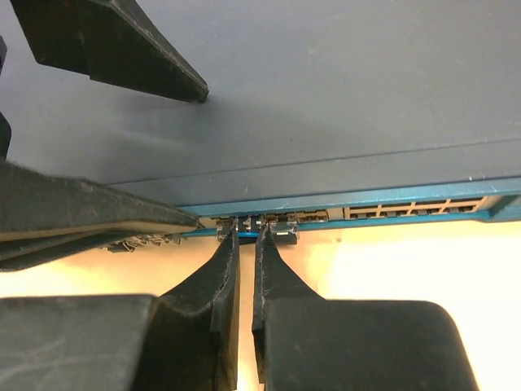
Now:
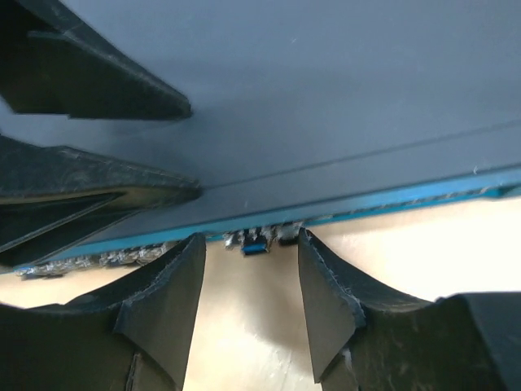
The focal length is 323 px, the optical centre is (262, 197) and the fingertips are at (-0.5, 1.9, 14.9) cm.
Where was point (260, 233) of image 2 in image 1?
[254, 222]
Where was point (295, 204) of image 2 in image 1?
[293, 195]
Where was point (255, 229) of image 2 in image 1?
[251, 218]
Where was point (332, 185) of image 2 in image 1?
[334, 182]
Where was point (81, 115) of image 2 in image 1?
[102, 79]
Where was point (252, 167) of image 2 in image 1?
[256, 157]
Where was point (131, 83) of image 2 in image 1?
[159, 60]
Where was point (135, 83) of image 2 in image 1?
[163, 60]
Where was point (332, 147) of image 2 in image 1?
[337, 145]
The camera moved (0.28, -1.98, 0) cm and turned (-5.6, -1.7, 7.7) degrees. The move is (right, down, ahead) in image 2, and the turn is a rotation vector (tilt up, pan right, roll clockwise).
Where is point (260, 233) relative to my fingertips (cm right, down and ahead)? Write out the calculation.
Same point in image 1: (254, 222)
Lens distortion: small
Corrected for the turn = (254, 222) rotated by (5.6, 1.7, -7.7) degrees = (265, 191)
Shift in y = 191 - 233 = -42 px
Pixels from centre = 191 - 197 = -6 px
Depth = (focal length * move down - pixels from centre * move ahead) / shift = (323 * (-1.98) - (-6) * 0) / (-42) = (-639.54 - 0) / (-42) = -639.54 / (-42) = 15.2 cm
Right of the camera = (x - centre x) * depth / focal length = (260 - 262) * 15.2 / 323 = -0.1 cm
Down from the camera = (y - centre y) * depth / focal length = (233 - 197) * 15.2 / 323 = 1.7 cm
Offset = (right, down, depth) - fingertips = (-0.1, 1.7, 15.2) - (-0.5, 1.9, 14.9) = (0.4, -0.2, 0.3) cm
Between the fingers? yes
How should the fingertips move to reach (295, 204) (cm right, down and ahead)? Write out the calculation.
Same point in image 1: (293, 195)
Lens distortion: small
Corrected for the turn = (293, 195) rotated by (5.6, 1.7, -7.7) degrees = (300, 159)
Shift in y = 159 - 204 = -45 px
Pixels from centre = 159 - 197 = -38 px
Depth = (focal length * move down - pixels from centre * move ahead) / shift = (323 * (-1.98) - (-38) * 0) / (-45) = (-639.54 - 0) / (-45) = -639.54 / (-45) = 14.2 cm
Right of the camera = (x - centre x) * depth / focal length = (295 - 262) * 14.2 / 323 = 1.5 cm
Down from the camera = (y - centre y) * depth / focal length = (204 - 197) * 14.2 / 323 = 0.3 cm
Offset = (right, down, depth) - fingertips = (1.5, 0.3, 14.2) - (-0.5, 1.9, 14.9) = (2.0, -1.6, -0.7) cm
Between the fingers? maybe
